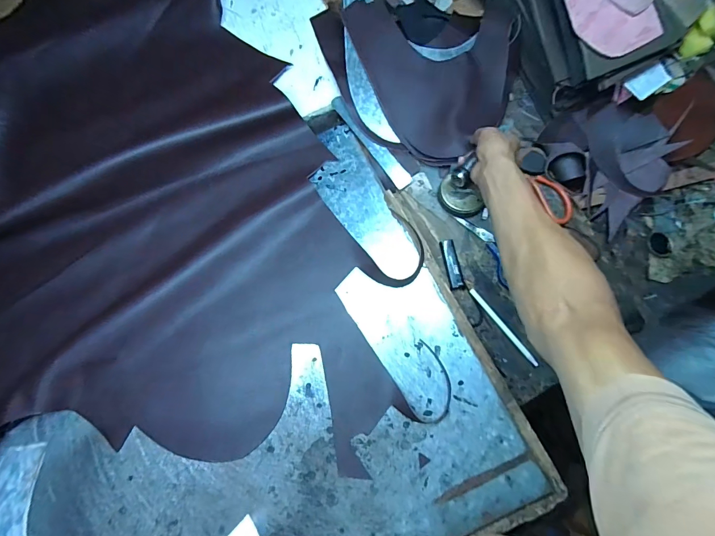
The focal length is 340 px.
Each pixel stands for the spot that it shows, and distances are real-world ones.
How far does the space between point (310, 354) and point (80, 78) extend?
601mm

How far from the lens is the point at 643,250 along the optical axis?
56.8cm

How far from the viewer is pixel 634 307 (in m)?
0.529

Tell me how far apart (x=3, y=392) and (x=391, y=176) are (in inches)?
25.93

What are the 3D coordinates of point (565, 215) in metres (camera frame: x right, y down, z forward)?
(0.341, -0.086, 0.563)

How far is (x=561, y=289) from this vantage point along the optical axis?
0.338m

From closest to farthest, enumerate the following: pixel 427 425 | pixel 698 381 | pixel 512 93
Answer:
pixel 427 425 < pixel 512 93 < pixel 698 381

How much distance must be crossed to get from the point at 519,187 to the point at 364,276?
24.7 cm

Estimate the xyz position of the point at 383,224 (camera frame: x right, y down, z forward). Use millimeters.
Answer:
(41, -70, 556)

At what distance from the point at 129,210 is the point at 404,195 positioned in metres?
0.448

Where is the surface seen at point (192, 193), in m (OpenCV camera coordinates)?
(-0.276, -0.124, 0.572)

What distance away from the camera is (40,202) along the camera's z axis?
504 mm

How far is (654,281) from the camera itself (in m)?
0.554

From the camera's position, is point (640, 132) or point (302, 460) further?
point (640, 132)

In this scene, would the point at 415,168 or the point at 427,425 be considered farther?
the point at 415,168

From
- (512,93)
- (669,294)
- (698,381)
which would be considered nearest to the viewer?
(669,294)

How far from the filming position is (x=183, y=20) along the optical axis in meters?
0.615

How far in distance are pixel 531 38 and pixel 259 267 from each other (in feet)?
2.015

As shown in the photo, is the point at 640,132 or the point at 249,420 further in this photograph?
the point at 640,132

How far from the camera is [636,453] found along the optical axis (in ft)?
0.633

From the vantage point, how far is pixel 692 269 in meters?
0.553

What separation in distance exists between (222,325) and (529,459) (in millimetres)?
469

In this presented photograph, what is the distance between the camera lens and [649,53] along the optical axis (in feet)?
1.711
